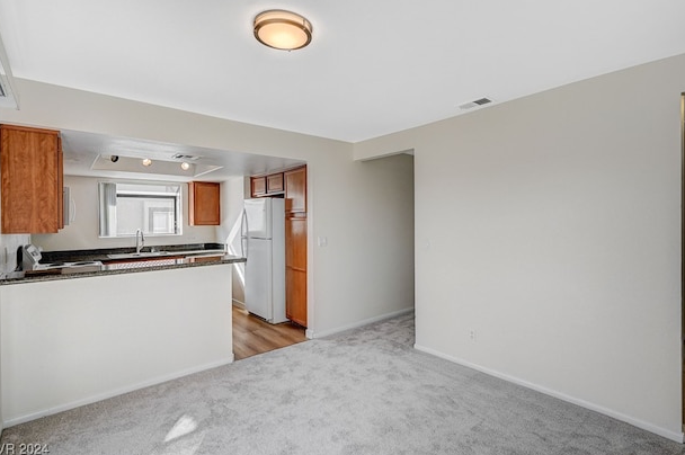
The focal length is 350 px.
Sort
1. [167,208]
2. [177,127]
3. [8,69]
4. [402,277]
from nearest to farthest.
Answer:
[8,69], [177,127], [402,277], [167,208]

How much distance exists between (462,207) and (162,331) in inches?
116

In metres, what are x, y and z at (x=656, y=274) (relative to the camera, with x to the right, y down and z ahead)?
(2.02, 0.30, 2.23)

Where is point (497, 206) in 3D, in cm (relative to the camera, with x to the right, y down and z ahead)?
(136, -19, 306)

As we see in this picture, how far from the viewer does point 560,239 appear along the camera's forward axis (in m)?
2.67

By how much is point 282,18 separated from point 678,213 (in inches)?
102

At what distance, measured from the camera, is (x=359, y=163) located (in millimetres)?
4566

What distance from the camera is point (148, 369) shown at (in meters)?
2.98

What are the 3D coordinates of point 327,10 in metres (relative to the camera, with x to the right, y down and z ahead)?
(-0.07, -1.05, 1.68)

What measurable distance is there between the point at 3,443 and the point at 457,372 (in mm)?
3281

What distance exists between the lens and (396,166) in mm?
4994

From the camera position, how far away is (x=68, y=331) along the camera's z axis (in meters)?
2.64

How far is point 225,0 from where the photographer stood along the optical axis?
5.27 ft

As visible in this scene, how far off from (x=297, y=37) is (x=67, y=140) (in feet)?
7.68

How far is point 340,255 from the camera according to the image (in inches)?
172

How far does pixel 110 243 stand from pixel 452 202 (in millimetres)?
5272

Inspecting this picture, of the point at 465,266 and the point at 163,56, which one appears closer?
the point at 163,56

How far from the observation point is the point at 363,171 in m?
4.60

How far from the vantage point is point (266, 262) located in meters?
4.75

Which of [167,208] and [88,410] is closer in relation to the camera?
[88,410]

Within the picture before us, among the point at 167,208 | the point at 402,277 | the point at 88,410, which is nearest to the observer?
the point at 88,410

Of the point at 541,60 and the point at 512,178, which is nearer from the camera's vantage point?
the point at 541,60

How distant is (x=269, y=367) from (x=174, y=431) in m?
1.09
